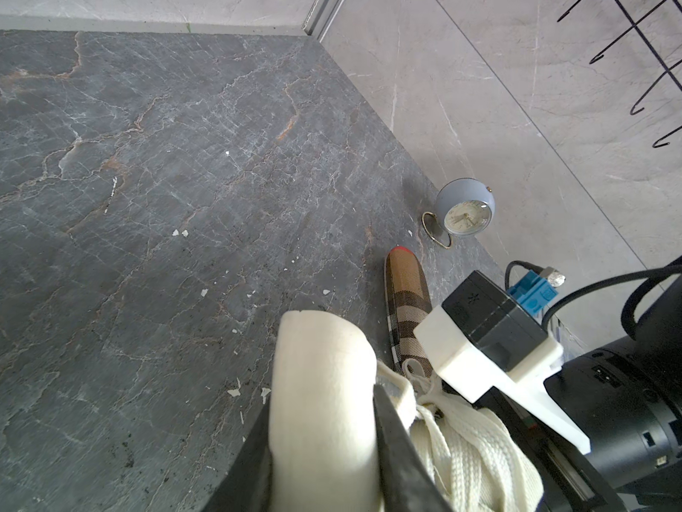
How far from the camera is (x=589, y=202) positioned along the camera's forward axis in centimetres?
53.7

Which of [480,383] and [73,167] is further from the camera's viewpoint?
[73,167]

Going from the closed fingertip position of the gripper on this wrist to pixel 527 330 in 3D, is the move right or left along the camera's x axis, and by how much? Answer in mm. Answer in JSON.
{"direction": "right", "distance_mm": 84}

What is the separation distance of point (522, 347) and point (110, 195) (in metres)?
0.286

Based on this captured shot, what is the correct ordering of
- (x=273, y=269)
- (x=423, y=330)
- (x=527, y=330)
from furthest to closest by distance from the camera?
(x=273, y=269) > (x=423, y=330) > (x=527, y=330)

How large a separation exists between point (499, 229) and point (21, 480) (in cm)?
72.3

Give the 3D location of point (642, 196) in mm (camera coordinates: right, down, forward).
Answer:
(503, -94, 499)

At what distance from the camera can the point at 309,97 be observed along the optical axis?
45.0 centimetres

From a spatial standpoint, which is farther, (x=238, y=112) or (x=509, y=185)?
(x=509, y=185)

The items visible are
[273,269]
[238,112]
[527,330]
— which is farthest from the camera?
[238,112]

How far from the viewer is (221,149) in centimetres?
29.7

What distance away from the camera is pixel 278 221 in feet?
1.001

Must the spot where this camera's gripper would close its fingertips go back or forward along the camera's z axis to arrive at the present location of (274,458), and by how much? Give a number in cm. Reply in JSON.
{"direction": "back", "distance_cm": 3.2}

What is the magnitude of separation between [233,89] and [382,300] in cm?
31.1

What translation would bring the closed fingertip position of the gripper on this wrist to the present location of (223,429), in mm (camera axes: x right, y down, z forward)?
(-78, 66, 103)

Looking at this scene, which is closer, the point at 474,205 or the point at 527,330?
the point at 527,330

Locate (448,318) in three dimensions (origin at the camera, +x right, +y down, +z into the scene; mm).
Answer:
(51, 28, 142)

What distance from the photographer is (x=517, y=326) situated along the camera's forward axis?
0.127 meters

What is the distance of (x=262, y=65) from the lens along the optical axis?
40.9cm

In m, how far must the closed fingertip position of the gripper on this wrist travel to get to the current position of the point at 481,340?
0.071

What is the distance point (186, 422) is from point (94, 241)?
13.5cm

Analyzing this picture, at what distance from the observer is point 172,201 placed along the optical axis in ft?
0.798

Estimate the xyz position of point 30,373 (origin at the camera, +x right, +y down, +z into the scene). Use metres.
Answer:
(-0.174, 0.061, 0.154)

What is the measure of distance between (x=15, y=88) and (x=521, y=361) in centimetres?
37.7

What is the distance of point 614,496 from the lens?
13.2cm

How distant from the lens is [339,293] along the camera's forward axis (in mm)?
315

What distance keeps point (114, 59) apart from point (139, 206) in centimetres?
16.1
